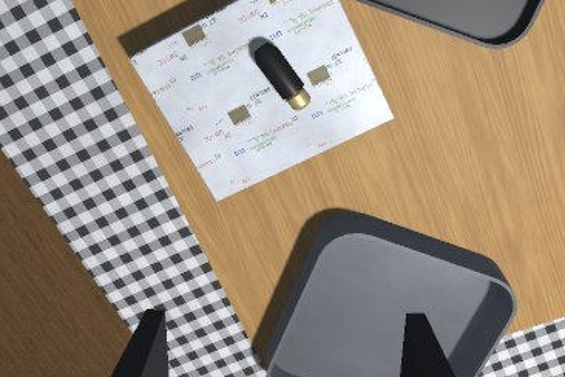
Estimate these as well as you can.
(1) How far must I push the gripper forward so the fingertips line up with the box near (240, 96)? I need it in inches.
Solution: 12.2 in
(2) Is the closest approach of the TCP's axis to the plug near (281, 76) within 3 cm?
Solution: yep
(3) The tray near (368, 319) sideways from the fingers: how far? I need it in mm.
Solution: 76 mm to the right
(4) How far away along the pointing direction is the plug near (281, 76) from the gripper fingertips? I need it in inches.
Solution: 11.3 in
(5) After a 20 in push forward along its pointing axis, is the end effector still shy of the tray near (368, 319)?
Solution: nope
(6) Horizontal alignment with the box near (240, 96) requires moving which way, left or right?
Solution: left
